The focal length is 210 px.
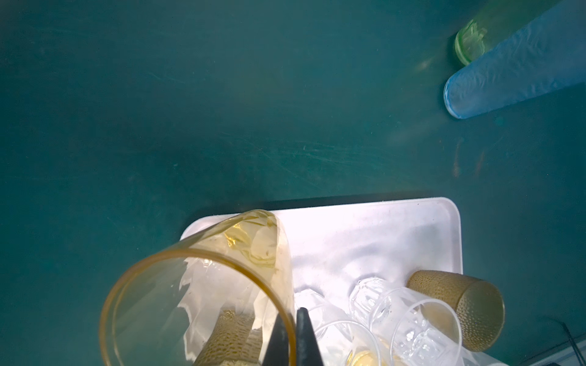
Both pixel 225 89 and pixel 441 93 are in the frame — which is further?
pixel 441 93

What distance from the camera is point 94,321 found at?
20.5 centimetres

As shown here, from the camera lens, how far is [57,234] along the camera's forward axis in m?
0.198

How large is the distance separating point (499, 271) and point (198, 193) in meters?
0.482

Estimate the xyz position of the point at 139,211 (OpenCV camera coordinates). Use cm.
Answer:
(-15.7, 1.0, 21.4)

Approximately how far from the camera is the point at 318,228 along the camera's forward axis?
0.260m

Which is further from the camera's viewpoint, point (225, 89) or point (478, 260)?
point (478, 260)

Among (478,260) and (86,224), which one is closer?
(86,224)

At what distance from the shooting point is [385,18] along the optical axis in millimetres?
287

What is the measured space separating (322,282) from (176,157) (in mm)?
221

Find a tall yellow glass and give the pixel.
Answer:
(203, 285)

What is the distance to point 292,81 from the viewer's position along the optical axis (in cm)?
25.4

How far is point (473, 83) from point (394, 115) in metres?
0.100

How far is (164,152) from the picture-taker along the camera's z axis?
8.65 inches

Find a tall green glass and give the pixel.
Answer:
(472, 41)

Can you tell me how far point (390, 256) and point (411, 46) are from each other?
28.5cm

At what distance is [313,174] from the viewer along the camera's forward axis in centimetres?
26.1

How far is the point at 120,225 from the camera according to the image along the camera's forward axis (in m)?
0.210

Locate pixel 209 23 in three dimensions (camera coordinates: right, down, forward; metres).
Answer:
(-0.089, -0.186, 0.231)

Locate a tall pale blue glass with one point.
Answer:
[507,69]
